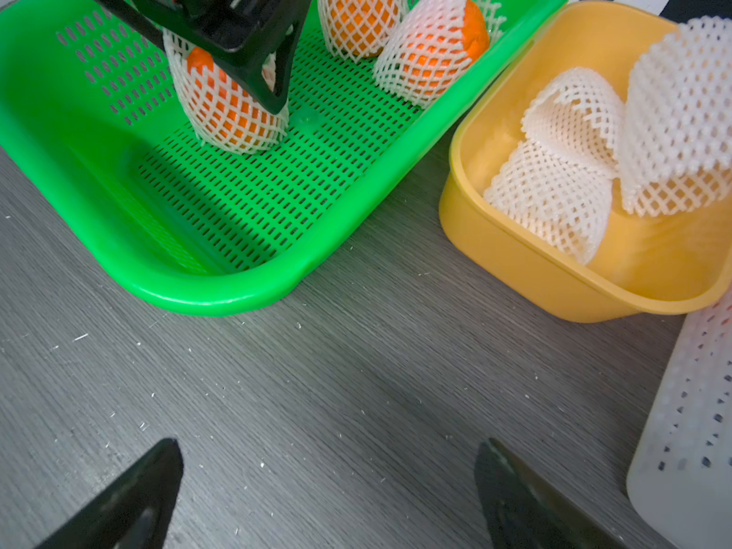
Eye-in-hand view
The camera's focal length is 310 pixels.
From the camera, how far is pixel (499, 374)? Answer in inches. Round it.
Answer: That's 8 in.
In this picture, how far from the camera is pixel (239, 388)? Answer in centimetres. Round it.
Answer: It's about 19 cm away.
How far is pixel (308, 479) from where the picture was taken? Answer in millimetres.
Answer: Pixel (308, 479) sits about 180 mm away.
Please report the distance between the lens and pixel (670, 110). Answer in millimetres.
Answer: Estimated at 205 mm.
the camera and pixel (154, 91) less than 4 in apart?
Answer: nope
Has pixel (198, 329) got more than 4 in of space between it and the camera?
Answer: yep
